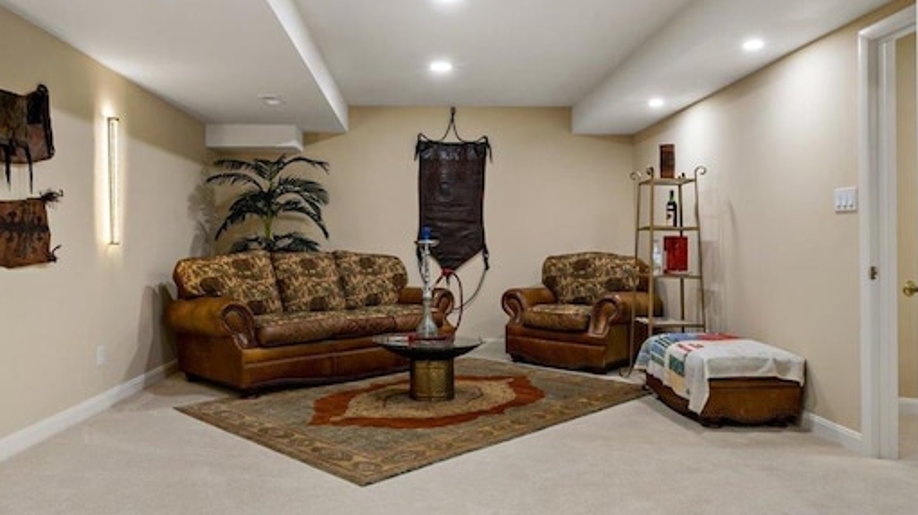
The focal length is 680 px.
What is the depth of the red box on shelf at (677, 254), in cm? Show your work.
Edges: (675, 235), (675, 272)
Physical size ≈ 28.6 cm
Size in pixels = 272 - 235 = 37 px
Distance = focal length · physical size / size in pixels = 680 · 28.6 / 37 = 525.6 cm
